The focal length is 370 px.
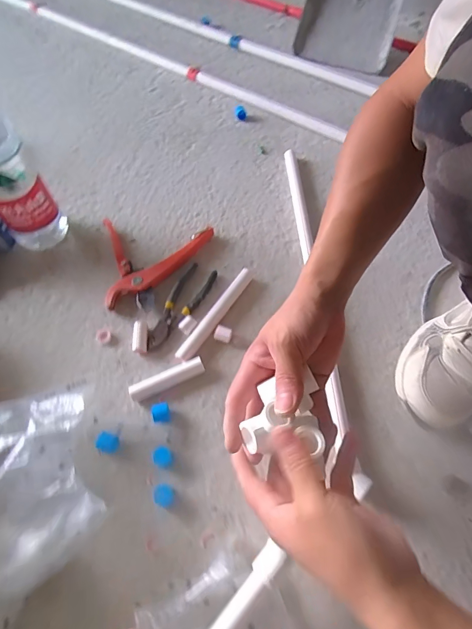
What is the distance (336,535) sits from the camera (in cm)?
25.2

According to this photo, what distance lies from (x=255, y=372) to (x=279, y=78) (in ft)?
2.684

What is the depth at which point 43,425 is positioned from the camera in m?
0.446

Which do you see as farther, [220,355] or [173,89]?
[173,89]

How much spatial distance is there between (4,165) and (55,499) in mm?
427

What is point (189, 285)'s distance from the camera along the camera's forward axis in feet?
1.994

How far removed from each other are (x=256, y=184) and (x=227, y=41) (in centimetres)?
52.6

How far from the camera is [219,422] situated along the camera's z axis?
49.4 cm

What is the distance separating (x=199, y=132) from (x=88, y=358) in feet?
1.729

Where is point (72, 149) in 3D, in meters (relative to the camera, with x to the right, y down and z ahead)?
(-0.339, -0.342, 0.763)

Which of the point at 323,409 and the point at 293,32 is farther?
the point at 293,32

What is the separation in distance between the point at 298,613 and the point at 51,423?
1.118ft

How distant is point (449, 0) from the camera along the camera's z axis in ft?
0.873

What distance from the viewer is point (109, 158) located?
2.432 ft

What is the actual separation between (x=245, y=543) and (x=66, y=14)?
1.343 metres

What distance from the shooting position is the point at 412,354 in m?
0.492

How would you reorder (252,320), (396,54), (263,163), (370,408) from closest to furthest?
(370,408)
(252,320)
(263,163)
(396,54)

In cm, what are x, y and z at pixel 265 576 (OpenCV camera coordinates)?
(2.8, 25.0, 36.4)

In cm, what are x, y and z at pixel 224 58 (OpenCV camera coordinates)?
(-2.9, -65.2, 93.1)

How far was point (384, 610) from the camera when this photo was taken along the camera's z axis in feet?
0.760

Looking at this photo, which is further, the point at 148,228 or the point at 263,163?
the point at 263,163

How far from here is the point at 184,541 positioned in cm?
43.7

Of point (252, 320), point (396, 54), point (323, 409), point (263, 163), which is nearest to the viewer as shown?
point (323, 409)
